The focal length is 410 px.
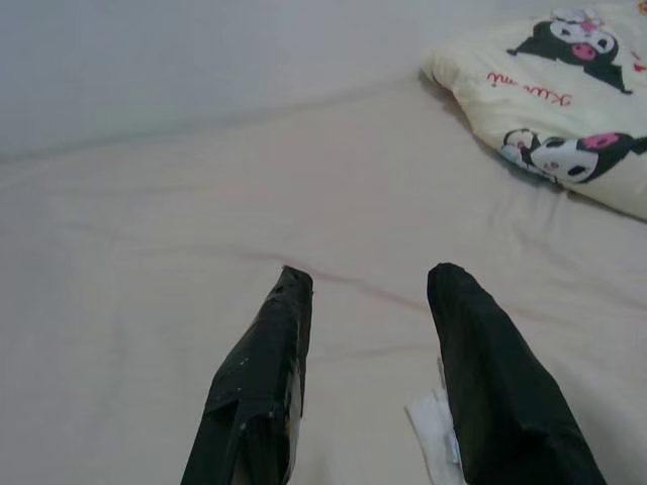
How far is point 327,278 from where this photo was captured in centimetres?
53.0

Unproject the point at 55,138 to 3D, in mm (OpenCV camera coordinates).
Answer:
(-545, -203, 816)

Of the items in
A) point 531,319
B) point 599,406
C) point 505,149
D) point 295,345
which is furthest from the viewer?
point 505,149

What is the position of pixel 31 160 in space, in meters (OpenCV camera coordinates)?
(-0.590, -0.161, 0.813)

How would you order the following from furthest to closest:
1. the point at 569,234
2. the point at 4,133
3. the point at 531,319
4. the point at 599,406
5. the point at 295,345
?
the point at 4,133, the point at 569,234, the point at 531,319, the point at 599,406, the point at 295,345

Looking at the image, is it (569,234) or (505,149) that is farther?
(505,149)

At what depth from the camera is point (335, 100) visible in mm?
860

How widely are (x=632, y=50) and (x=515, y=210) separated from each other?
1.565 feet

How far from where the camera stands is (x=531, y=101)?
2.217ft

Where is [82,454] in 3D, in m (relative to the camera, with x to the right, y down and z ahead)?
(-0.240, 0.208, 0.398)

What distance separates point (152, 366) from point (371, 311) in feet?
0.841

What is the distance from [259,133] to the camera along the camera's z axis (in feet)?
2.628

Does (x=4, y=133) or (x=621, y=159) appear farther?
(x=4, y=133)

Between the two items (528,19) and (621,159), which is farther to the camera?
(528,19)

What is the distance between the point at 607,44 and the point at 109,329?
3.159ft

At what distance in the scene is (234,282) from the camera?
537 mm

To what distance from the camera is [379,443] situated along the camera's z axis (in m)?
0.384

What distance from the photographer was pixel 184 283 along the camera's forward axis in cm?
54.2

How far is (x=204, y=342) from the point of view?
47.7 cm

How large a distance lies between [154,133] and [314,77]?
346mm

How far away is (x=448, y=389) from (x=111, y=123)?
2.959 feet

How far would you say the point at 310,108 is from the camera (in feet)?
2.774

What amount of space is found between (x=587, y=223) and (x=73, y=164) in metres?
0.886
